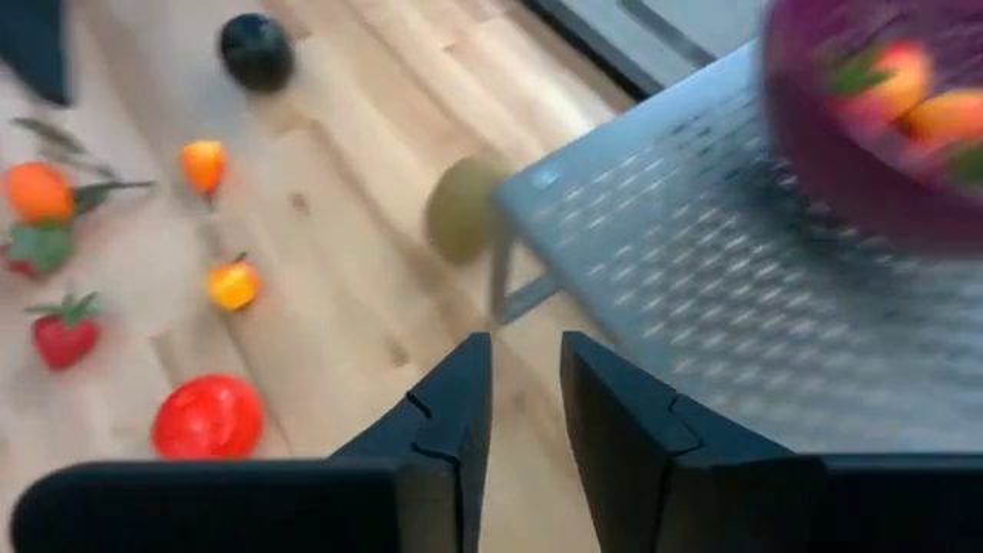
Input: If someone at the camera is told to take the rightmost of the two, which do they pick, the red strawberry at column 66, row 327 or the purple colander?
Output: the purple colander
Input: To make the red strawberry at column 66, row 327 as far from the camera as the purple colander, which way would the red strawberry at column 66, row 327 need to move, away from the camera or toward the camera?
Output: toward the camera
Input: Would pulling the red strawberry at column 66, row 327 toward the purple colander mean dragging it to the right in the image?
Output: yes
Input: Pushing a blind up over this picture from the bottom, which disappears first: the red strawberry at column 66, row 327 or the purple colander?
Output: the red strawberry
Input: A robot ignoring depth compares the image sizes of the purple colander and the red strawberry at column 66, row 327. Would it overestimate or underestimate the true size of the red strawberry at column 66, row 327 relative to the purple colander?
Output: underestimate
